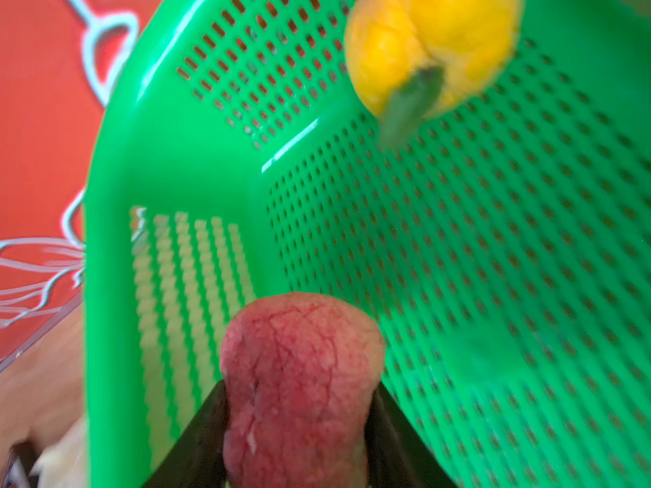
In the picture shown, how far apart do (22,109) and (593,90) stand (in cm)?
32.1

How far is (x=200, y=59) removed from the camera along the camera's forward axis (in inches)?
5.51

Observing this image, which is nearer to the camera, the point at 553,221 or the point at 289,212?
the point at 553,221

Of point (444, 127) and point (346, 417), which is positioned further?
point (444, 127)

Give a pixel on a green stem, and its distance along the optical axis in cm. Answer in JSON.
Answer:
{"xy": [411, 101], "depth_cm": 11.6}

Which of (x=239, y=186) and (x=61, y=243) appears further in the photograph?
(x=61, y=243)

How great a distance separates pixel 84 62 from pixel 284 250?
0.567ft

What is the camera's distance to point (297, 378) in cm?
7.5

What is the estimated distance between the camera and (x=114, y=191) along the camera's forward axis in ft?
0.46

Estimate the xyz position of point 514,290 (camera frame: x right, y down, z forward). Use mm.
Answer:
(81, 18, 128)

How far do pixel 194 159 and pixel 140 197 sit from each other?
0.04 m

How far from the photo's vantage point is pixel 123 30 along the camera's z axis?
155 millimetres

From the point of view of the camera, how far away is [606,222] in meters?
0.12

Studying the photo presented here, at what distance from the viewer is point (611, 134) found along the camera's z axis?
11.9cm

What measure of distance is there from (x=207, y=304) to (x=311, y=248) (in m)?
0.07

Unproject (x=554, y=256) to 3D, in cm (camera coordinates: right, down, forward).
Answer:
(9.4, 0.5, 12.3)

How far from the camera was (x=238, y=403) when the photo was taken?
77 mm

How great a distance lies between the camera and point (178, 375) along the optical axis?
0.407ft
